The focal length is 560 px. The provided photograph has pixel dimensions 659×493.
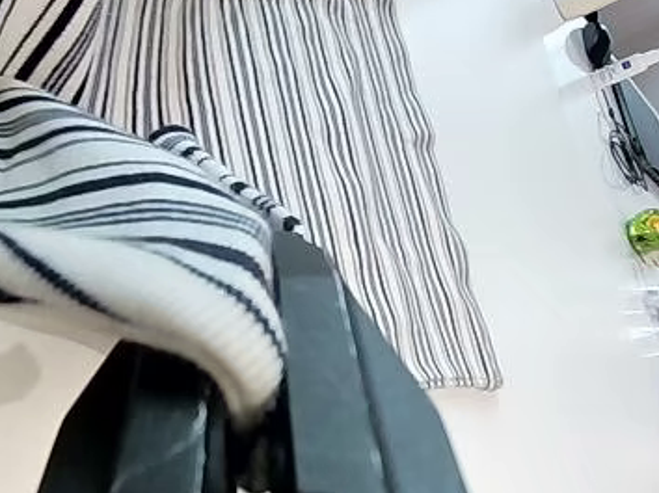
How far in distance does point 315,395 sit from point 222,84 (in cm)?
24.2

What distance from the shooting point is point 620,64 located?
1003mm

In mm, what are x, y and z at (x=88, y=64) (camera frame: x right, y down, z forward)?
(-93, -71, 206)

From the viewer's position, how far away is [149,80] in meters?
0.23

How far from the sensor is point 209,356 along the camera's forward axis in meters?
0.06

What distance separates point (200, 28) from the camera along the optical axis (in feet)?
0.91

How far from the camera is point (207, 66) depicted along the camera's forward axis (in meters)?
0.27

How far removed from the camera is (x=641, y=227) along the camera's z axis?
84.8 centimetres

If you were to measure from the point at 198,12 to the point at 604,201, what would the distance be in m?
0.67

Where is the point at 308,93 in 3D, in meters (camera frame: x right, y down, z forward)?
(-0.013, -0.091, 0.334)

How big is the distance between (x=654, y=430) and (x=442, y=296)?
0.40m

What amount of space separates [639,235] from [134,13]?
79.8 centimetres

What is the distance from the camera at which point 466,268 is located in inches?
16.16

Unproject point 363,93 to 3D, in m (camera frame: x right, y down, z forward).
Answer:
(0.023, -0.104, 0.384)

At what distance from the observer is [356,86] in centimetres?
37.8

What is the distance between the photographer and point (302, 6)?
1.171 feet
